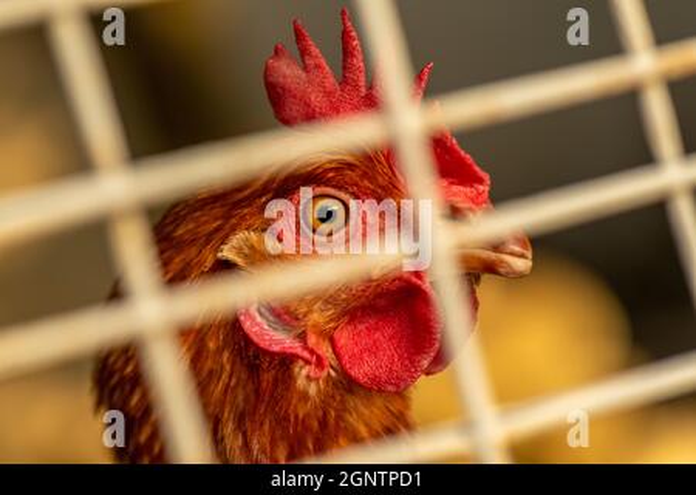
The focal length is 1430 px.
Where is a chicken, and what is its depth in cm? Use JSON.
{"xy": [308, 336], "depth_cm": 33.7}
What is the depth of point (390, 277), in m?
0.33
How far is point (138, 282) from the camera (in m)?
0.24
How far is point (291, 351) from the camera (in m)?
0.33
